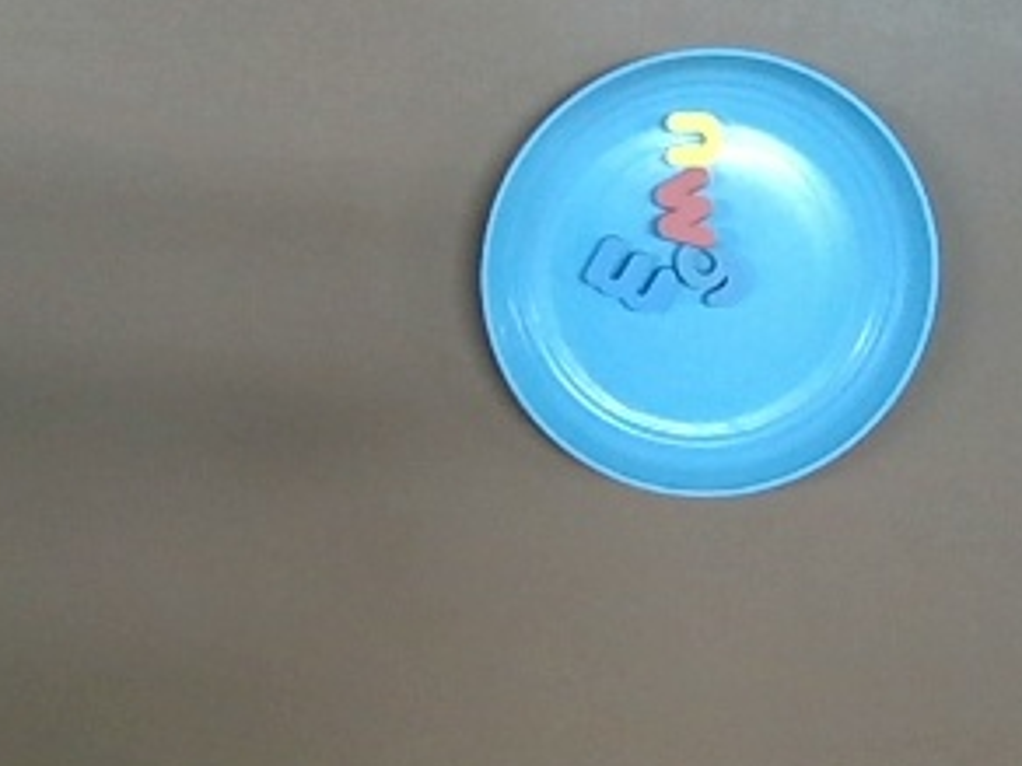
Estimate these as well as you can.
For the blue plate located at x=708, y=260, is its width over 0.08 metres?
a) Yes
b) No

a) Yes

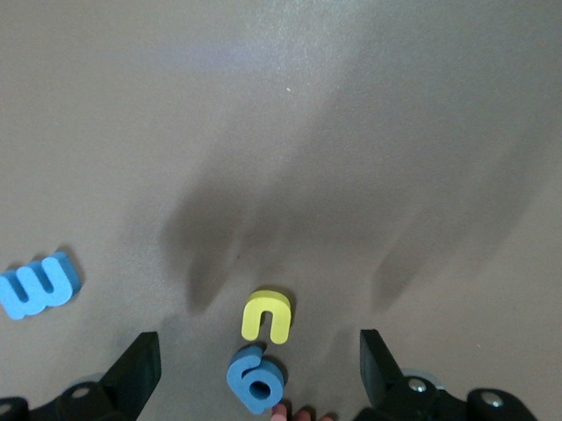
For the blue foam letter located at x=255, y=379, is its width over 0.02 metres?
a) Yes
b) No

a) Yes

